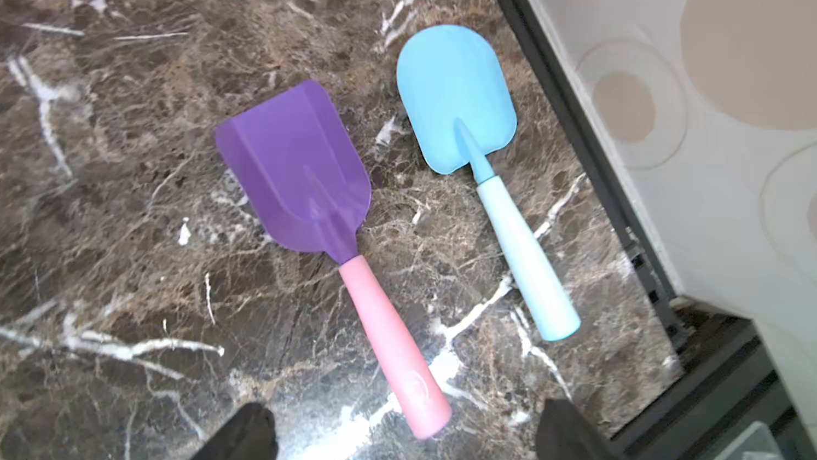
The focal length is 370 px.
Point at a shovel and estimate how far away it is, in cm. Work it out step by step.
Pixel: (285, 147)
Opposite edges: (263, 103), (430, 436)
Apparent size = sqrt((430 - 263)^2 + (436 - 103)^2) = 373 px
Actual size ≈ 19.8 cm
Depth = focal length * actual size / apparent size = 370 * 19.8 / 373 = 19.6 cm
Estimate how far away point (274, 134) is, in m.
0.21
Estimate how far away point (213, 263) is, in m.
0.22
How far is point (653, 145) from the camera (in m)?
0.29
